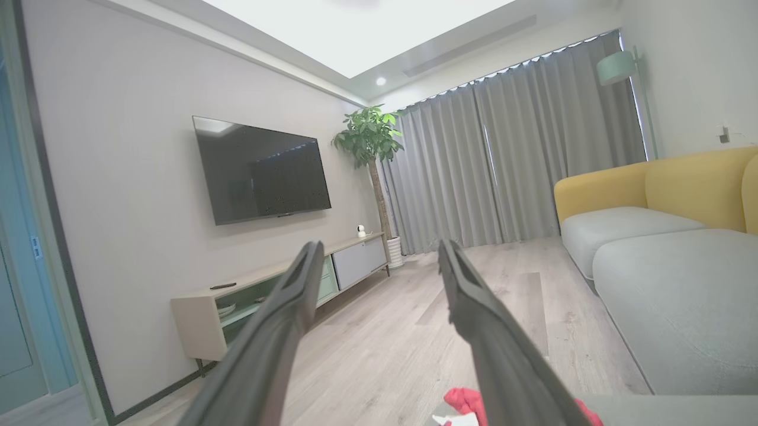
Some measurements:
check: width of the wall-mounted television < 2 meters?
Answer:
yes
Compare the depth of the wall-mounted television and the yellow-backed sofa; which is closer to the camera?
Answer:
the yellow-backed sofa
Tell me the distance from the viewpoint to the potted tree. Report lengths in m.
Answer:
3.26 meters
